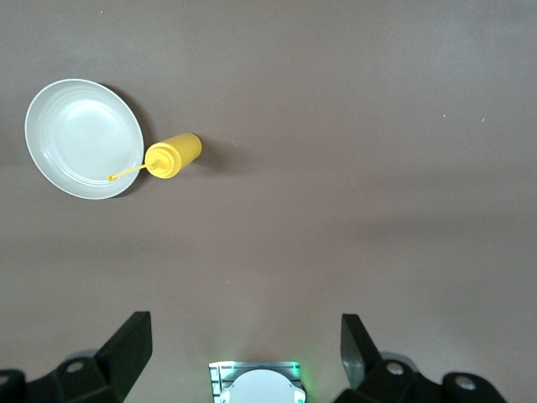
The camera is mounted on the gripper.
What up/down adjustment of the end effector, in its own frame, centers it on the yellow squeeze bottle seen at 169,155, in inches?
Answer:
3.6 inches up
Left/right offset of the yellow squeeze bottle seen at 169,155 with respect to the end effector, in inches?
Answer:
4.6 inches to the left
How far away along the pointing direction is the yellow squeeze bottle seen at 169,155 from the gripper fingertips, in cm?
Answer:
About 26.4 centimeters
